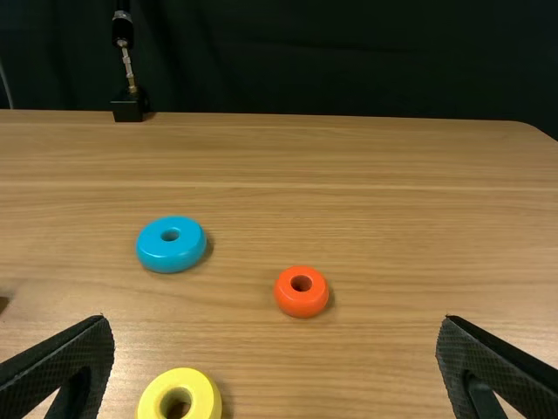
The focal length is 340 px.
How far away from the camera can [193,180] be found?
422 millimetres

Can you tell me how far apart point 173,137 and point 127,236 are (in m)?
0.227

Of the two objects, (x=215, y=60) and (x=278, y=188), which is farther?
(x=215, y=60)

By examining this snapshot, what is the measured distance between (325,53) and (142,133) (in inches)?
14.55

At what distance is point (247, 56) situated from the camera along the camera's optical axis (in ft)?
2.143

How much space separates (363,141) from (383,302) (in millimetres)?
308

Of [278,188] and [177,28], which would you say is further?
[177,28]

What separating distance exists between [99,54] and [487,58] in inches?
29.14

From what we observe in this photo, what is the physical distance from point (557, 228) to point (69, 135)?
0.658m

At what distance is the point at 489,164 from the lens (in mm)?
477

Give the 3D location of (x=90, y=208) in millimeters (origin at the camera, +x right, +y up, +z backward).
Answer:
(-203, 3, -372)

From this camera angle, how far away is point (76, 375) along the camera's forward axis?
0.081m

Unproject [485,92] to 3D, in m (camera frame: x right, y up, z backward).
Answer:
(0.418, 0.234, -0.662)

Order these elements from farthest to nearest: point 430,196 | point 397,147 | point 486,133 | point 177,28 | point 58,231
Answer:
point 177,28 → point 486,133 → point 397,147 → point 430,196 → point 58,231

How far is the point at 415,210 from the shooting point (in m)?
0.384

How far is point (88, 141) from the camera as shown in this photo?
1.638 ft

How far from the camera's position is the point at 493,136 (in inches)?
21.86

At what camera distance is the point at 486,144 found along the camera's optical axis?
1.738 feet

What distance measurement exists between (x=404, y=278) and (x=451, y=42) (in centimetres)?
53.0

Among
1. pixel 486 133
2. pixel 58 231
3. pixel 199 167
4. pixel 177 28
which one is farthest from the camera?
pixel 177 28

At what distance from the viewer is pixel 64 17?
24.32 inches

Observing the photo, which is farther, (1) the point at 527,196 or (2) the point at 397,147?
(2) the point at 397,147

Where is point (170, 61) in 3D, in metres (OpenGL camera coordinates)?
(-0.204, 0.297, -0.667)
